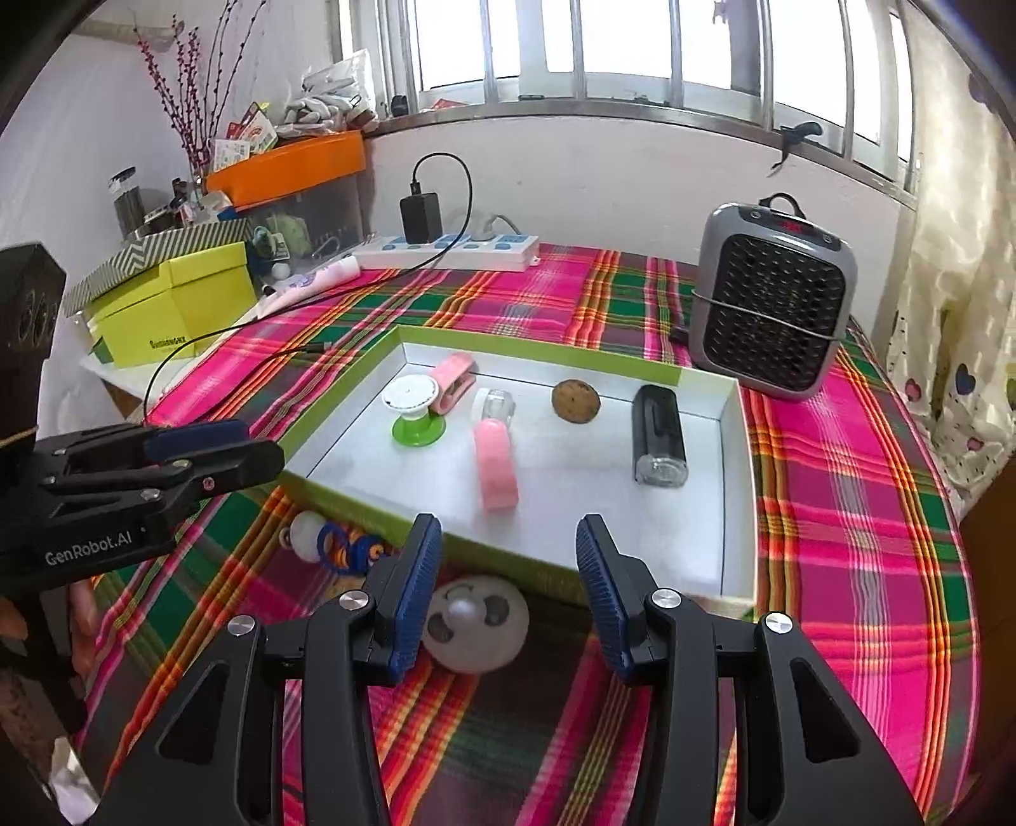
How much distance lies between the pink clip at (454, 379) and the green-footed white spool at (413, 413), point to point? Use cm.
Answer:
3.9 centimetres
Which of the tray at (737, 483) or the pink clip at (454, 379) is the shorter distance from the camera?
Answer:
the tray
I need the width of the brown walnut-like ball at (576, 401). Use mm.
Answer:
31 millimetres
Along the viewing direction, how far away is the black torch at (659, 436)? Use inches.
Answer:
7.8 inches
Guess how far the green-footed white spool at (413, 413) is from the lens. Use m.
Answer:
0.221 metres
